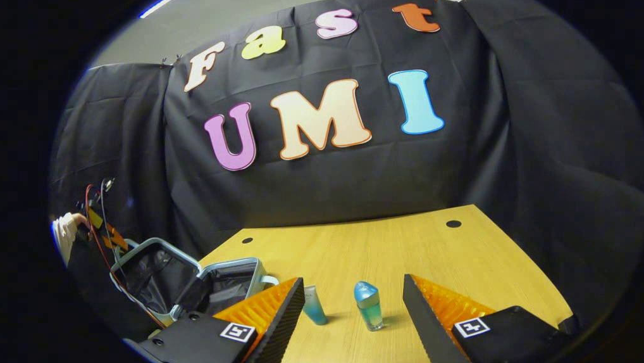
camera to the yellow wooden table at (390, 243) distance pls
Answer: About 60.3cm.
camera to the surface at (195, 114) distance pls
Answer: About 98.0cm.
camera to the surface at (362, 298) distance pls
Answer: About 24.9cm.
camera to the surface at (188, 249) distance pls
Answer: About 104.1cm.
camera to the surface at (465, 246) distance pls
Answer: About 45.6cm.
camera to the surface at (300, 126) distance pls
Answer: About 82.2cm.
